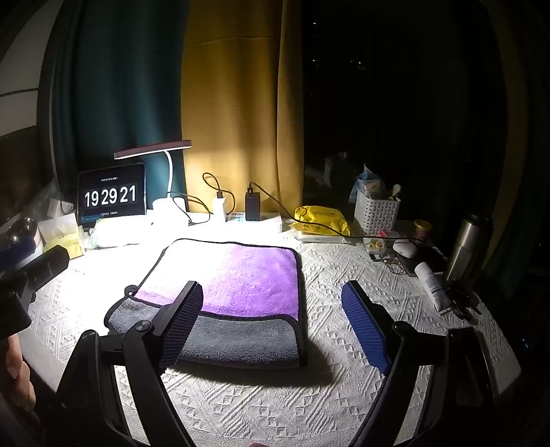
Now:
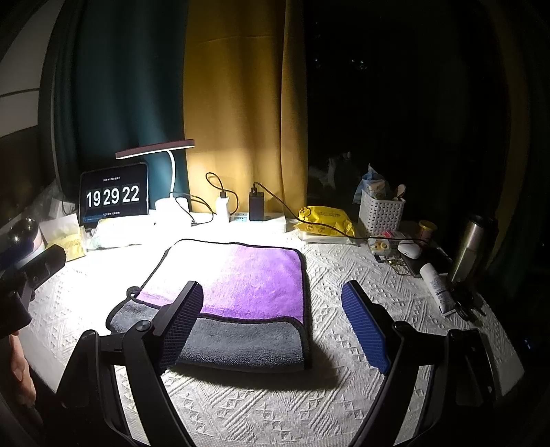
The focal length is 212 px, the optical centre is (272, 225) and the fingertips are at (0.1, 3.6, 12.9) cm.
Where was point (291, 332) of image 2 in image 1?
[286, 329]
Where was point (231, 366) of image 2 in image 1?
[227, 363]
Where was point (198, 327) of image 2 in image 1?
[195, 324]
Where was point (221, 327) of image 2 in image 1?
[217, 324]
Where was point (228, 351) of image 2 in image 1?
[224, 348]
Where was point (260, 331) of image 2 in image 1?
[256, 328]
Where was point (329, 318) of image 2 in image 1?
[324, 316]
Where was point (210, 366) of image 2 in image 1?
[206, 363]
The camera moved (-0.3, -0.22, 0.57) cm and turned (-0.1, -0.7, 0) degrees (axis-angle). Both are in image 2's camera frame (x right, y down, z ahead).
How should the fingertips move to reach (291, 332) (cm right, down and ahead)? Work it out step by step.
Same point in image 1: (286, 329)
Lens distortion: small
Corrected for the turn = (286, 329) rotated by (0.1, 0.7, 0) degrees = (289, 329)
Shift in y = 329 - 332 = -3 px, too small to triangulate
Depth: about 26.0 cm
Right of the camera: about 2.5 cm
Down from the camera: about 14.5 cm
From the fingertips = (right, down, depth) - fingertips = (2.5, 14.5, 26.0) - (0.1, 3.6, 12.9) = (2.4, 10.9, 13.1) cm
Is that point where the fingertips would close? no
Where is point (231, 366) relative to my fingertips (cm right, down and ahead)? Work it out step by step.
Same point in image 1: (227, 363)
Lens distortion: too large to triangulate
Depth: about 20.9 cm
Right of the camera: about -4.9 cm
Down from the camera: about 16.9 cm
From the fingertips = (right, down, depth) - fingertips = (-4.9, 16.9, 20.9) - (0.1, 3.6, 12.9) = (-5.0, 13.3, 8.0) cm
Is that point where the fingertips would close? no
